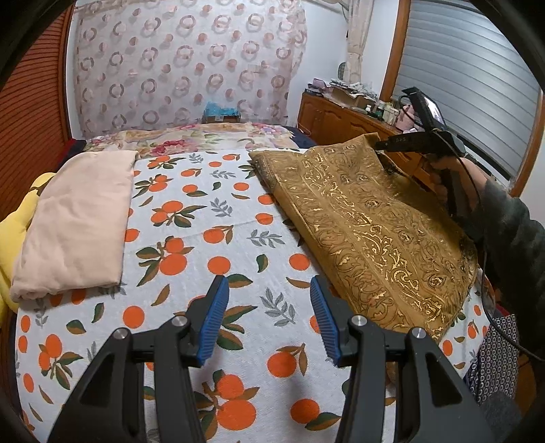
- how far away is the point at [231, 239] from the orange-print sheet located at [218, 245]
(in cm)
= 1.7
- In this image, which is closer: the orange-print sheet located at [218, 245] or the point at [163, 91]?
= orange-print sheet located at [218, 245]
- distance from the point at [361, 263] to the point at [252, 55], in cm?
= 210.9
